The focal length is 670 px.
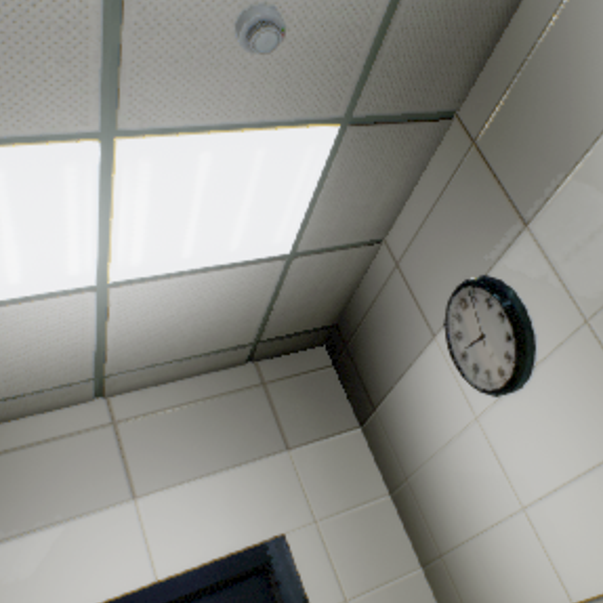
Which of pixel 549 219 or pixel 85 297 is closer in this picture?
pixel 549 219

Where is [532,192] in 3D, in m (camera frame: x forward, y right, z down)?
(2.79, 1.00, -0.47)

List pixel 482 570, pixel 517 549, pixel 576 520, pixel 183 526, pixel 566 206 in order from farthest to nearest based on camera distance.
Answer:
1. pixel 183 526
2. pixel 482 570
3. pixel 517 549
4. pixel 576 520
5. pixel 566 206

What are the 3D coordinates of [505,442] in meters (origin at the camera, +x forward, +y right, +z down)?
(3.28, 1.03, 0.70)

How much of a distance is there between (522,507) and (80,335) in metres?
2.43

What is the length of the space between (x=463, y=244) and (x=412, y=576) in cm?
226

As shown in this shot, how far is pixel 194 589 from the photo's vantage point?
3.91m

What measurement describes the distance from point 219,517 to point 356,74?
2773mm

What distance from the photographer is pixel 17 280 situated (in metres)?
3.08

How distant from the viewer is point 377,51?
8.67 ft

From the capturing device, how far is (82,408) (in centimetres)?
435

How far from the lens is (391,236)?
3.89 m

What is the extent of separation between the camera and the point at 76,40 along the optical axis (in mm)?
2158

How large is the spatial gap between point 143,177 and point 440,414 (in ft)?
6.81

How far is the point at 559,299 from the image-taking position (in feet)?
9.06

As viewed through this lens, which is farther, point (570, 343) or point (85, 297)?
point (85, 297)

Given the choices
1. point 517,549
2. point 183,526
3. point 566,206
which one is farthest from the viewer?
point 183,526

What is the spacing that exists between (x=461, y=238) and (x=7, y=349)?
2.34 metres

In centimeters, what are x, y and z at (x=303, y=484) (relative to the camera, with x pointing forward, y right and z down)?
(442, 4, 119)

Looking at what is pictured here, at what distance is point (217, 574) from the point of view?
397cm

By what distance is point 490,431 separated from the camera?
3.37 metres

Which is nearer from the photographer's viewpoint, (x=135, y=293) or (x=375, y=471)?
(x=135, y=293)

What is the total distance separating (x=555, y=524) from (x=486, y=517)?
0.55 m
